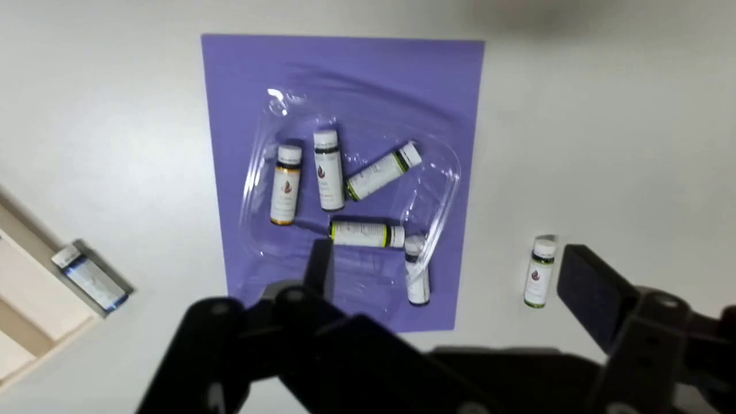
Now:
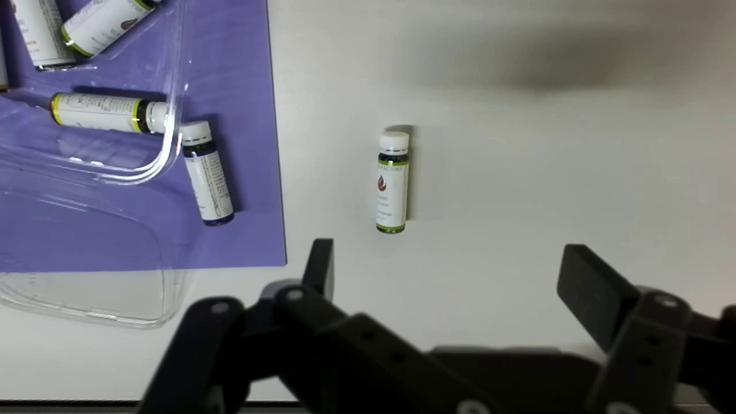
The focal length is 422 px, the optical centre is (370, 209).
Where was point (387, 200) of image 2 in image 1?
[538, 287]
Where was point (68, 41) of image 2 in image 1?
[351, 193]
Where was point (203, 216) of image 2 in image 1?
[412, 300]
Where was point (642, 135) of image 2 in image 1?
[703, 238]
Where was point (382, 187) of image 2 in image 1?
[536, 278]
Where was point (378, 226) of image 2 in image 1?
[528, 303]
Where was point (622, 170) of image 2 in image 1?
[688, 260]
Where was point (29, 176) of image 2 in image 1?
[289, 274]
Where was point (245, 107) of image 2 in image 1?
[446, 226]
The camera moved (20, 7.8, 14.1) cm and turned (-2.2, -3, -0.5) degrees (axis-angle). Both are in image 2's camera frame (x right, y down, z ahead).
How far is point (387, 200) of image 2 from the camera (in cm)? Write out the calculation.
Match in image 1: (538, 287)
Lens distortion: small
Corrected for the turn = (538, 287) rotated by (2.2, 3, 0.5) degrees = (562, 273)
Shift in x = 562 - 387 = 175 px
Pixels from centre = 562 - 370 = 192 px
Depth = (focal length * move right - pixels from centre * move ahead) / shift = (422 * 20 - 192 * 14.1) / 175 = (8440 - 2707.2) / 175 = 5732.8 / 175 = 32.8 cm
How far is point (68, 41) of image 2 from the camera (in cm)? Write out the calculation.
Match in image 1: (351, 193)
Lens distortion: small
Corrected for the turn = (351, 193) rotated by (2.2, 3, 0.5) degrees = (373, 177)
Shift in x = 373 - 68 = 305 px
Pixels from centre = 373 - 370 = 3 px
Depth = (focal length * move right - pixels from centre * move ahead) / shift = (422 * 20 - 3 * 14.1) / 305 = (8440 - 42.3) / 305 = 8397.7 / 305 = 27.5 cm
